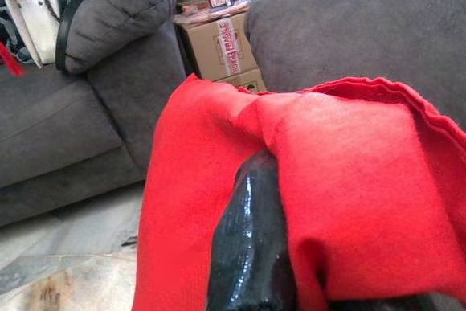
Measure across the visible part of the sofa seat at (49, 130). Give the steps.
Real size ≈ 26.1 cm
Edges: (29, 67), (62, 167)
Apparent size = √((62 − 29)² + (167 − 67)²) = 105 px
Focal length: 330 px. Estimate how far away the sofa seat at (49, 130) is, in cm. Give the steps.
Depth = focal length × real size ÷ apparent size = 330 × 26.1 ÷ 105 = 82.0 cm
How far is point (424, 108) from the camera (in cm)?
6.0
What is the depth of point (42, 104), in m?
0.755
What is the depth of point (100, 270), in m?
0.816
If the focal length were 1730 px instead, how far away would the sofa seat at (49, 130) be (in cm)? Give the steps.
Depth = focal length × real size ÷ apparent size = 1730 × 26.1 ÷ 105 = 430.0 cm
